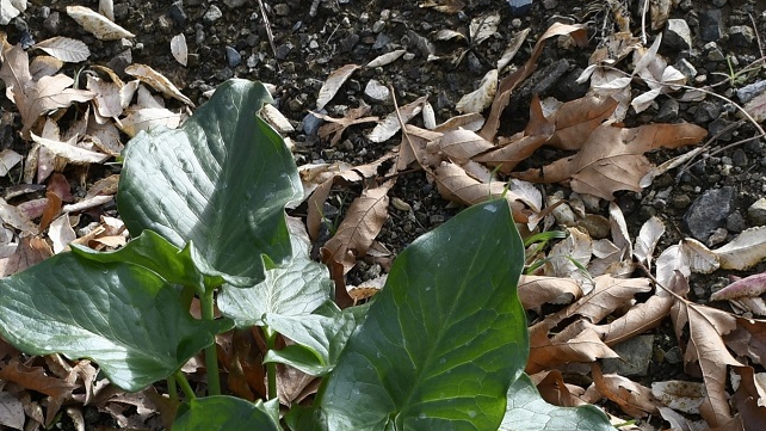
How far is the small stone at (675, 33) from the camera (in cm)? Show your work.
Opposite edges: (681, 18), (681, 48)
Physical span ≈ 2.0 cm
Apparent span = 48 - 18 = 30 px
Focal length ≈ 2880 px
Distance = focal length * physical span / apparent span = 2880 * 2.0 / 30 = 192.0 cm
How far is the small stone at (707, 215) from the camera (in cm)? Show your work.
Opposite edges: (689, 234), (734, 188)
Physical span ≈ 4.1 cm
Apparent span = sqrt((734 - 689)^2 + (234 - 188)^2) = 64 px
Distance = focal length * physical span / apparent span = 2880 * 4.1 / 64 = 184.5 cm
